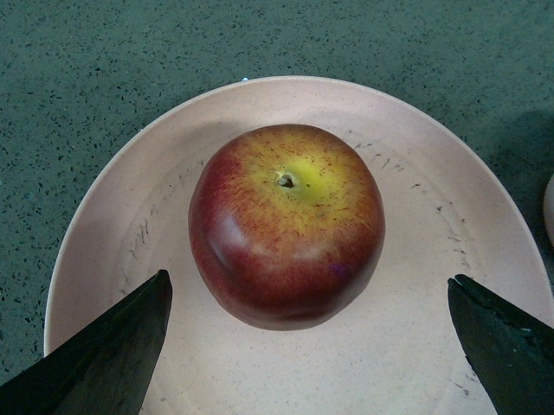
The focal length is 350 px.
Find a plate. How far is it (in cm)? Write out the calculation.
Pixel: (387, 356)
Endpoints: (61, 245), (535, 245)
Apparent size = 535 - 61 = 474 px
Actual size: about 21.6 cm
Distance from the camera = focal length * actual size / apparent size = 350 * 21.6 / 474 = 15.9 cm
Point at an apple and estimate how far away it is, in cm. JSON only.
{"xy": [287, 218], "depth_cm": 11.1}
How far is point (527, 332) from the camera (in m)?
0.07
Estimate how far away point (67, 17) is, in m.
0.22
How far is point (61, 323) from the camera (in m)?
0.14
